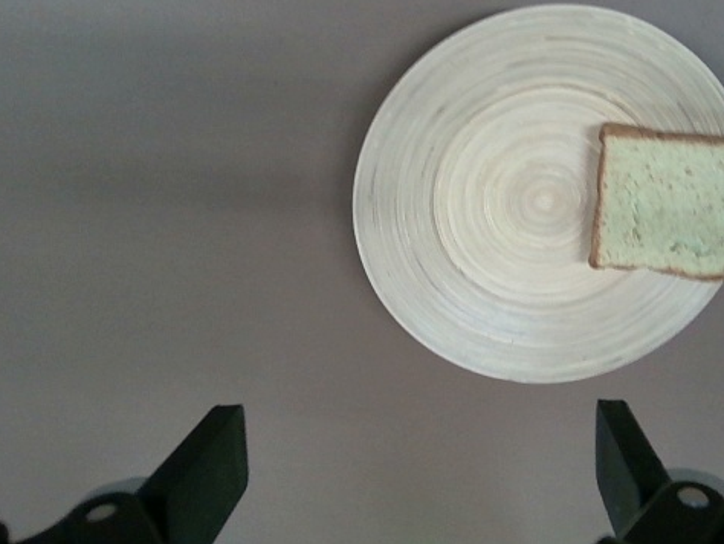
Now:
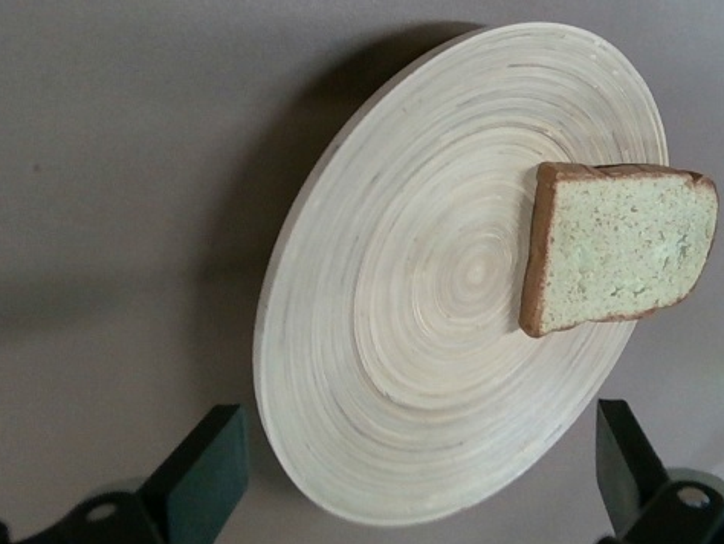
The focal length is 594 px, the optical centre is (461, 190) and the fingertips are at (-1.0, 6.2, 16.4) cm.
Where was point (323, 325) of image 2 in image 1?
[407, 200]
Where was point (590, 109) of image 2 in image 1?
[647, 79]
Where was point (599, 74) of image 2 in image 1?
[645, 48]
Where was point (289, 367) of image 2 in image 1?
[377, 218]
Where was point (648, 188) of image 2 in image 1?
[704, 154]
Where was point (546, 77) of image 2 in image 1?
[589, 49]
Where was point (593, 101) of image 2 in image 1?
[648, 73]
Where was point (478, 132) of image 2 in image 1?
[535, 88]
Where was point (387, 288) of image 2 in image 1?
[462, 191]
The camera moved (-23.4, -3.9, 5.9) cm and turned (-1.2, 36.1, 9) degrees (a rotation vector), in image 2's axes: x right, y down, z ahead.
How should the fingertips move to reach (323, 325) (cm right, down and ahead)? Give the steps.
Same point in image 1: (407, 200)
Lens distortion: small
Corrected for the turn = (407, 200) rotated by (1.2, -36.1, -9) degrees = (-56, 236)
Parallax in x = -56 - 323 = -379 px
Pixels from centre = -56 - 461 = -517 px
Depth = (focal length × move right - pixels from centre × move ahead) / parallax = (594 × (-23.4) - (-517) × 5.9) / (-379) = (-13899.6 - (-3050.3)) / (-379) = -10849.3 / (-379) = 28.6 cm
Right of the camera = (x - centre x) × depth / focal length = (323 - 461) × 28.6 / 594 = -6.6 cm
Down from the camera = (y - centre y) × depth / focal length = (325 - 190) × 28.6 / 594 = 6.5 cm
From the fingertips = (right, down, depth) - fingertips = (-6.6, 6.5, 28.6) - (-1.0, 6.2, 16.4) = (-5.6, 0.3, 12.2) cm
If I closed now, would that point be between the fingertips? no
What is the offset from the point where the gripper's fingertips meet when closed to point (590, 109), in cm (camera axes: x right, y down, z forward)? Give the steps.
Same point in image 1: (647, 79)
Lens distortion: small
Corrected for the turn = (647, 79) rotated by (1.2, -36.1, -9) degrees = (240, 66)
Parallax in x = 240 - 590 = -350 px
Pixels from centre = 240 - 461 = -221 px
Depth = (focal length × move right - pixels from centre × move ahead) / parallax = (594 × (-23.4) - (-221) × 5.9) / (-350) = (-13899.6 - (-1303.9)) / (-350) = -12595.7 / (-350) = 36.0 cm
Right of the camera = (x - centre x) × depth / focal length = (590 - 461) × 36.0 / 594 = 7.8 cm
Down from the camera = (y - centre y) × depth / focal length = (109 - 190) × 36.0 / 594 = -4.9 cm
From the fingertips = (right, down, depth) - fingertips = (7.8, -4.9, 36.0) - (-1.0, 6.2, 16.4) = (8.8, -11.1, 19.6) cm
If I closed now, would that point be between the fingertips? no
